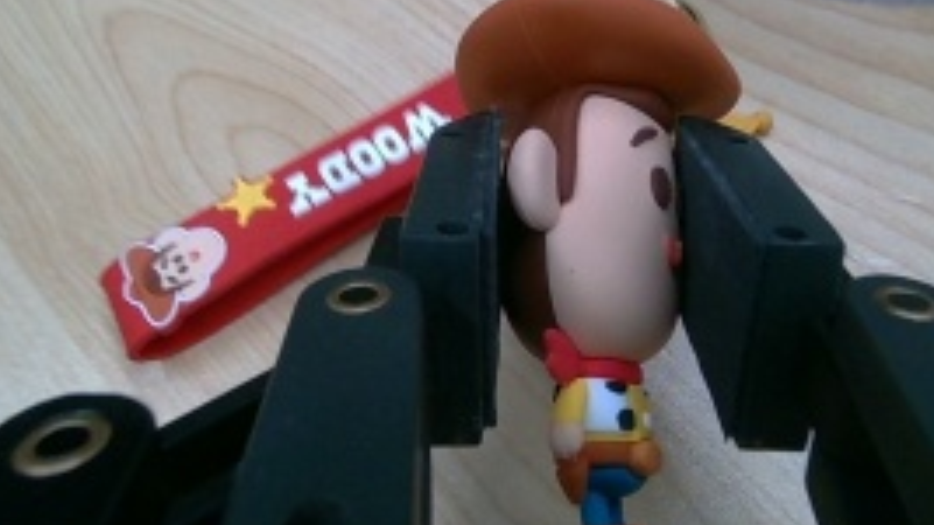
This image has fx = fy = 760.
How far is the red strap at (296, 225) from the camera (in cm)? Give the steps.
Real size ≈ 1.8 cm
Edges: (266, 177), (318, 260)
Apparent size = √((318 - 266)² + (260 - 177)²) = 98 px
Depth = focal length · real size / apparent size = 760 · 1.8 / 98 = 14.0 cm
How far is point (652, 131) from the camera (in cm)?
10.0
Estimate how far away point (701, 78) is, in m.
0.103
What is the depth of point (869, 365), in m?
0.065
